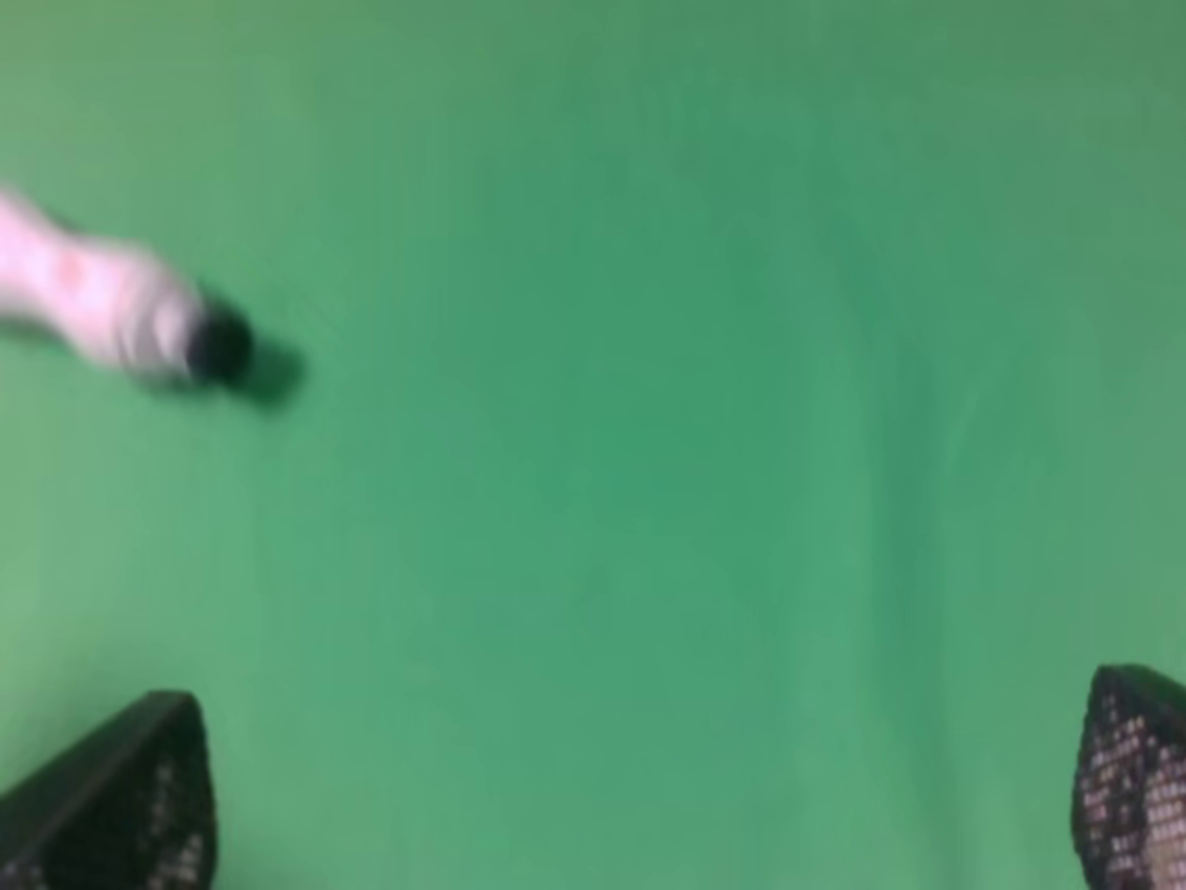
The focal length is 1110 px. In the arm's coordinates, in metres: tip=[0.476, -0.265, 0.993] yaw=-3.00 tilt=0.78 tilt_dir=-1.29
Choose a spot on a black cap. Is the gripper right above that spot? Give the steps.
Black cap: pixel (219, 347)
Going straight down, the gripper lands at: (714, 839)
Gap right in the picture: about -0.165 m
Gap up in the picture: about 0.165 m
Picture right, in the arm's axes = (cos(yaw), sin(yaw)) = (cos(-3.00), sin(-3.00)) = (-0.990, -0.141)
Picture up, in the arm's axes = (-sin(yaw), cos(yaw)) = (0.141, -0.990)
Move = gap right * picture right + gap up * picture up = -0.165 * (-0.990, -0.141) + 0.165 * (0.141, -0.990) = (0.187, -0.140) m
Target = tip + move = (0.476, -0.265) + (0.187, -0.140) = (0.663, -0.405) m
Length of the move = sqrt(0.187^2 + (-0.140)^2) = 0.234 m
Lined up (within 0.02 m)? 0.234 >= 0.02, so no
